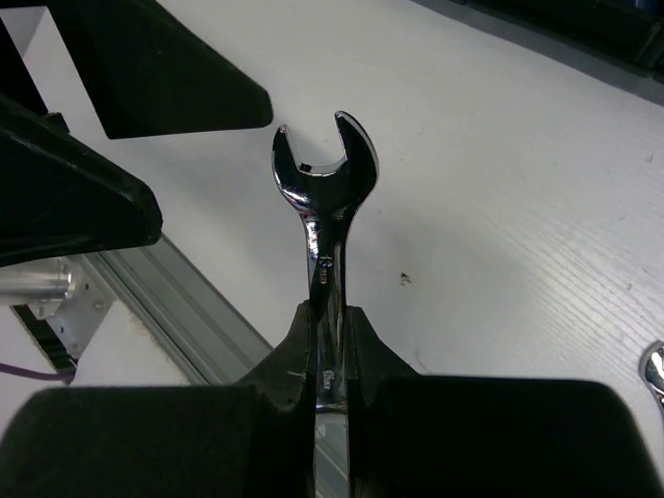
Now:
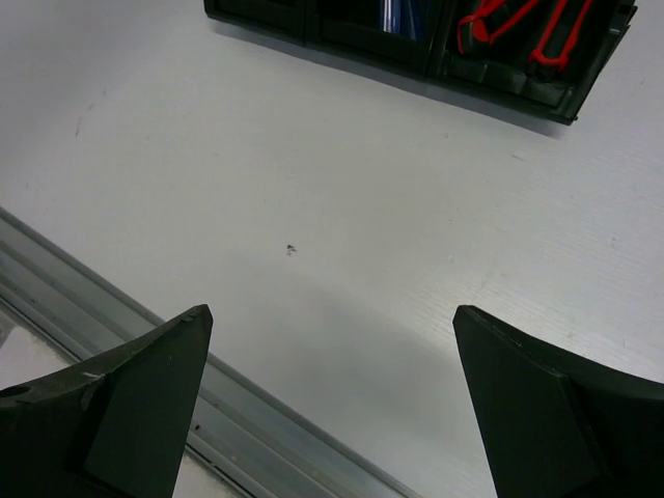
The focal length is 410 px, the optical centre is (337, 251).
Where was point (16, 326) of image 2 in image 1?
[117, 300]
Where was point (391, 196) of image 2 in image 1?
[553, 237]
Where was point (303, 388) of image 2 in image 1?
hidden
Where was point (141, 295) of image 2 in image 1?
[234, 296]
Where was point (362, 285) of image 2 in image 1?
[493, 346]
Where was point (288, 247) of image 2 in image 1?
[405, 277]
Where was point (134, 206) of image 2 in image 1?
[231, 193]
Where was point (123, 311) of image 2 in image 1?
[216, 309]
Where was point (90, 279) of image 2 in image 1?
[184, 266]
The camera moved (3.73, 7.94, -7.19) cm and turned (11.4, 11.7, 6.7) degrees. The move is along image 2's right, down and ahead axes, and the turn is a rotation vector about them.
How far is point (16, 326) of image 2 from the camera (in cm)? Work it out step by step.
In image 1: (117, 300)
Lens distortion: small
Corrected for the turn = (117, 300) rotated by (-11.4, -11.7, -6.7) degrees = (-9, 438)
Shift in y = 438 - 326 = 112 px
Pixels from centre = 438 - 251 = 187 px
Depth = (focal length * move down - pixels from centre * move ahead) / shift = (410 * 7.94 - 187 * (-7.19)) / 112 = (3255.4 - (-1344.53)) / 112 = 4599.93 / 112 = 41.1 cm
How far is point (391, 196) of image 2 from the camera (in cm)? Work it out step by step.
In image 1: (553, 237)
Lens distortion: small
Corrected for the turn = (553, 237) rotated by (-11.4, -11.7, -6.7) degrees = (458, 298)
Shift in y = 298 - 196 = 102 px
Pixels from centre = 298 - 251 = 47 px
Depth = (focal length * move down - pixels from centre * move ahead) / shift = (410 * 7.94 - 47 * (-7.19)) / 102 = (3255.4 - (-337.93)) / 102 = 3593.33 / 102 = 35.2 cm
